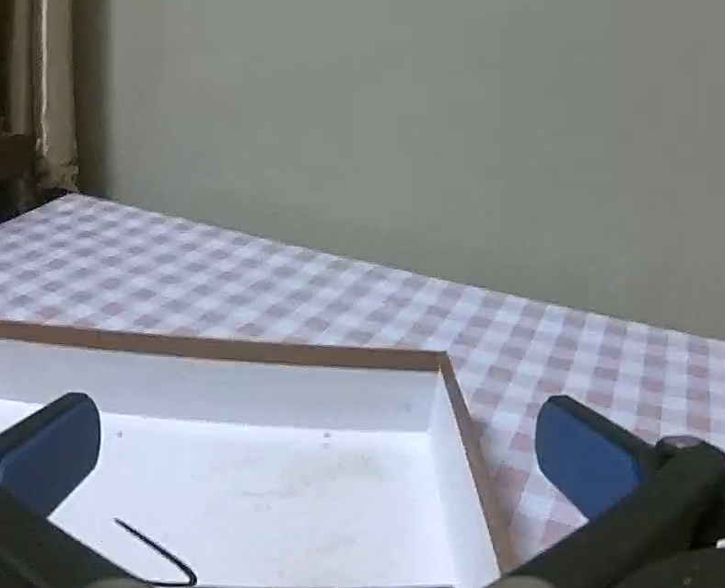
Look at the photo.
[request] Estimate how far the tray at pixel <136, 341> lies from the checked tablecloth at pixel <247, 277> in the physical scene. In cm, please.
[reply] 18.9 cm.
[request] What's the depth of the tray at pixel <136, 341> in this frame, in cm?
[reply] 30.7 cm.
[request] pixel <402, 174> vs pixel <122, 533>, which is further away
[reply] Pixel <402, 174>.
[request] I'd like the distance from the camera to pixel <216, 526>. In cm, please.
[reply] 25.9 cm.
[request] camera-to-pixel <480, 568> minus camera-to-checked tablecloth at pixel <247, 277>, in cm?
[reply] -27.2 cm.
